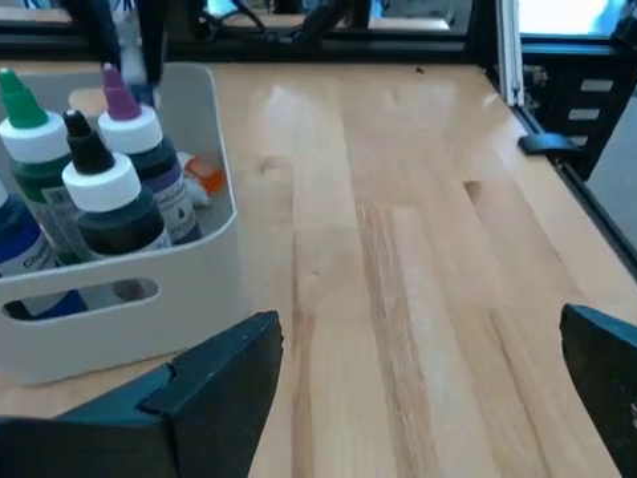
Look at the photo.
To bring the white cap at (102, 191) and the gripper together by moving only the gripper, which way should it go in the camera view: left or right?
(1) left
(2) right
1
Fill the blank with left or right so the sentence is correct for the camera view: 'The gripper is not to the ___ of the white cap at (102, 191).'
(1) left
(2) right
1
